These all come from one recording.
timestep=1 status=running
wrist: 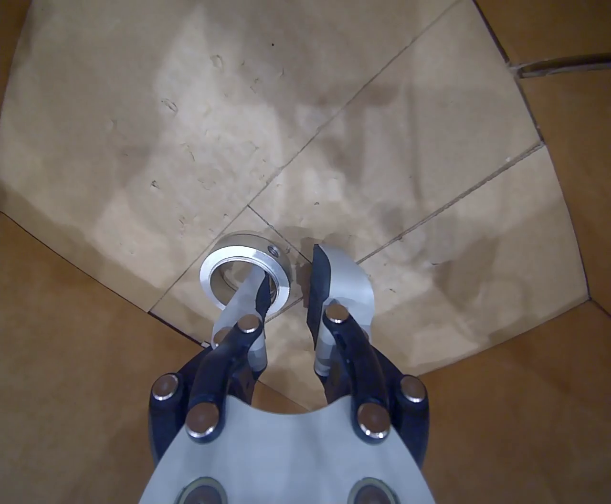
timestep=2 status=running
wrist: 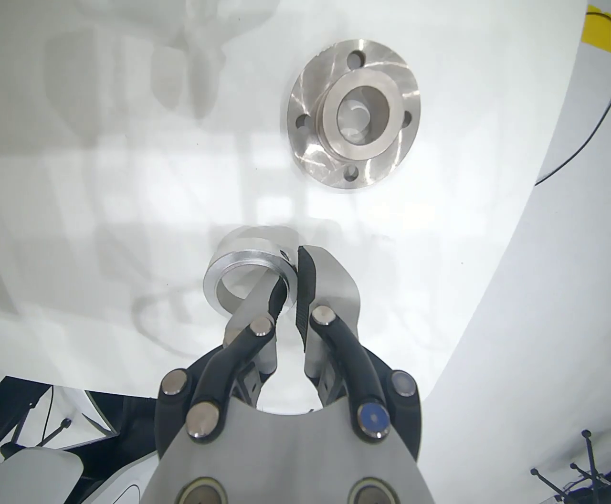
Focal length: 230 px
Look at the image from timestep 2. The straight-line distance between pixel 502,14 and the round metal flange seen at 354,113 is 0.08 metres.
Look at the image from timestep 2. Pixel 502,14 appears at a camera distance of 0.09 metres.
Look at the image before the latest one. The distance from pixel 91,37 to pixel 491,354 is 0.27 metres.
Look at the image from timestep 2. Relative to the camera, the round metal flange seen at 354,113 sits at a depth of 0.10 metres.
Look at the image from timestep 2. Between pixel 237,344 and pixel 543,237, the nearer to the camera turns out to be pixel 237,344.
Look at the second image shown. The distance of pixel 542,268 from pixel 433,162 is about 1.10 metres.
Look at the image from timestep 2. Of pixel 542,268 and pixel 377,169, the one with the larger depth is pixel 542,268.
